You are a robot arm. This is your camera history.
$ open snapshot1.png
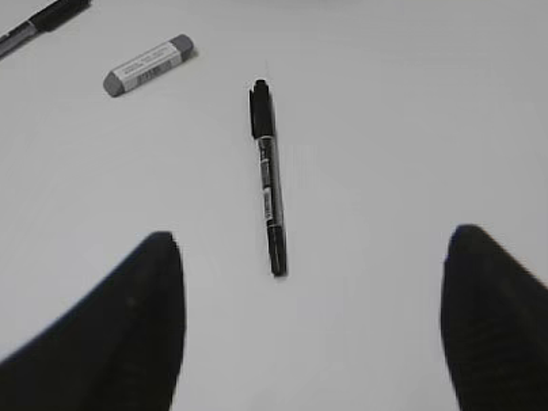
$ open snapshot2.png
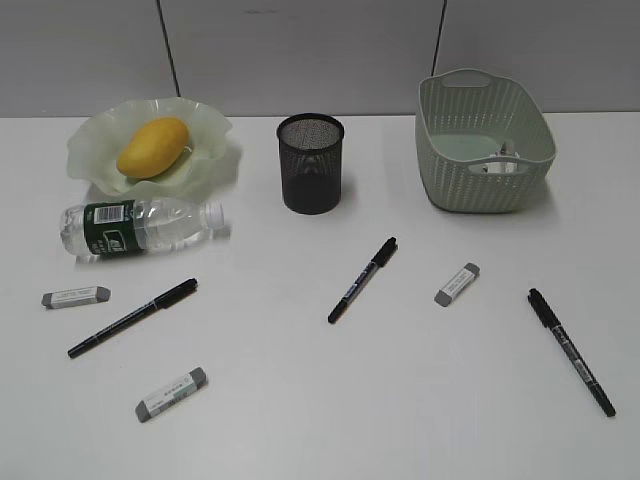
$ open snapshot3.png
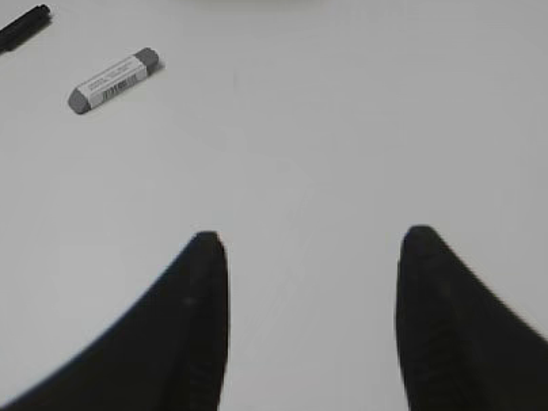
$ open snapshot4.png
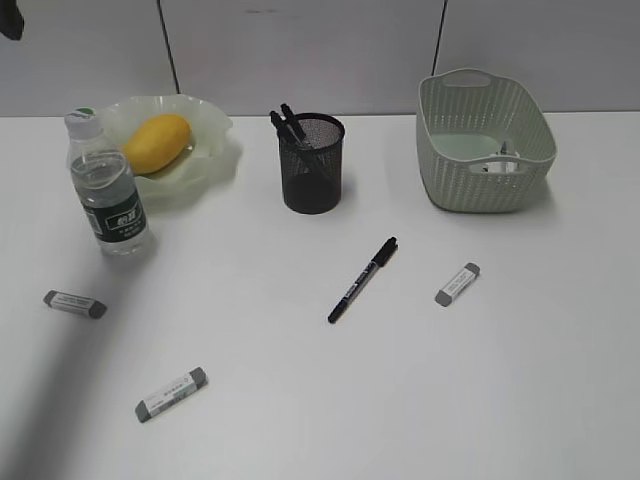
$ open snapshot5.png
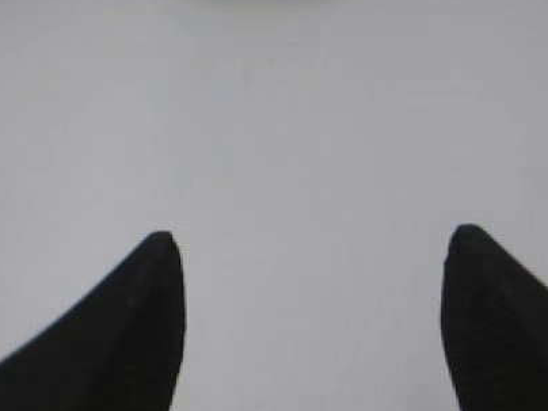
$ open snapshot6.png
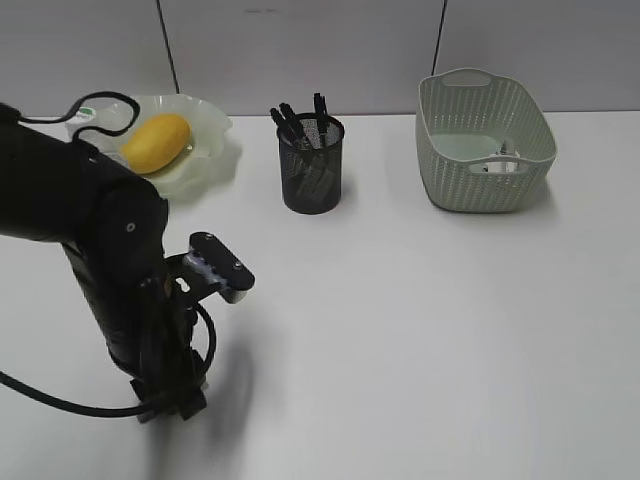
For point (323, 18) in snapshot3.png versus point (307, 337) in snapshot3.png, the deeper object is point (323, 18) in snapshot3.png.
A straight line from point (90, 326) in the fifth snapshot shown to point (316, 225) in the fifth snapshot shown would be 12 inches long.
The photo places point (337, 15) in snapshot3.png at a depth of 19 inches.
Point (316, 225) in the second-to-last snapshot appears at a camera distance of 15 inches.
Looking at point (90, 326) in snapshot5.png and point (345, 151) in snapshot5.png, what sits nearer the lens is point (90, 326) in snapshot5.png.
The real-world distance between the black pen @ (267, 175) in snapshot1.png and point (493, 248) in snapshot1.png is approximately 12 inches.
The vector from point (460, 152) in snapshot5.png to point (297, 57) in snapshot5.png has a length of 5 inches.
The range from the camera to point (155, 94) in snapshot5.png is 17 inches.
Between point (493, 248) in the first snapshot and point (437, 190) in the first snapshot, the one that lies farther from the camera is point (437, 190) in the first snapshot.
